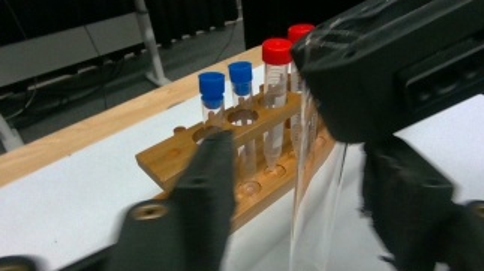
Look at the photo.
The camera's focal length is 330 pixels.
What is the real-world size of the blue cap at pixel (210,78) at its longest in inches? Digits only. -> 0.9
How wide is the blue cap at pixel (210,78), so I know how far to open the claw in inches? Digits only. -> 0.6
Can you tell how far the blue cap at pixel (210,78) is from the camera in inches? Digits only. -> 7.8
